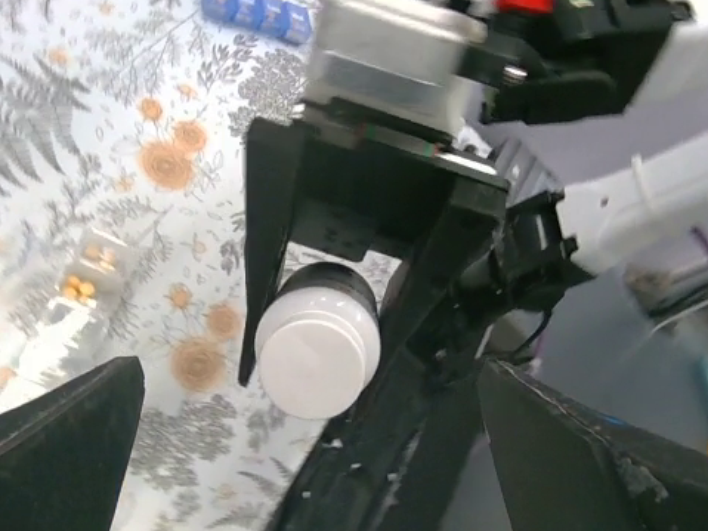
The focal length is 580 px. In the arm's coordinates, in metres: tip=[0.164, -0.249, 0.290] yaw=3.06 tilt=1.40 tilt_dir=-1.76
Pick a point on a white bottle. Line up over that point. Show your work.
White bottle: at (317, 335)
Spot straight below the gripper: (86, 508)
Error right in the picture: about 0.025 m
Error up in the picture: about 0.032 m
Picture right, in the arm's axes = (cos(yaw), sin(yaw)) = (cos(3.06), sin(3.06)) = (-0.997, 0.082)
Picture up, in the arm's axes = (-sin(yaw), cos(yaw)) = (-0.082, -0.997)
Move = error right * picture right + error up * picture up = 0.025 * (-0.997, 0.082) + 0.032 * (-0.082, -0.997) = (-0.028, -0.030) m
New position = tip + move = (0.164, -0.249) + (-0.028, -0.030) = (0.136, -0.279) m
Length of the move = sqrt((-0.028)^2 + (-0.030)^2) = 0.041 m
Lined up before the move (within 0.02 m)? 0.041 >= 0.02, so no
